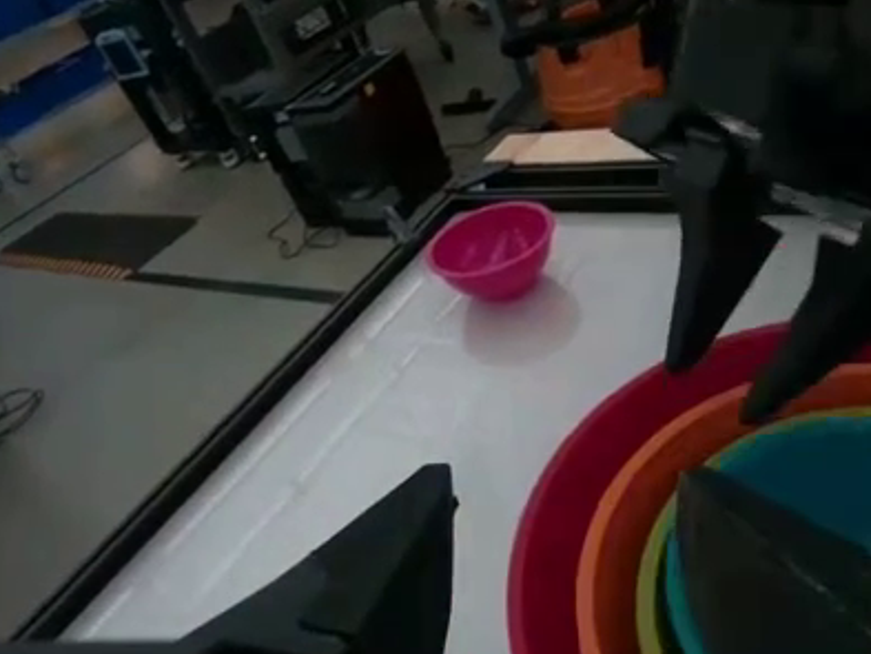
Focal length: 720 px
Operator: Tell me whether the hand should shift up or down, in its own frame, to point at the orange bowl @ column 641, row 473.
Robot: down
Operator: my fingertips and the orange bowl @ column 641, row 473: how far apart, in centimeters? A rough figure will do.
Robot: 22
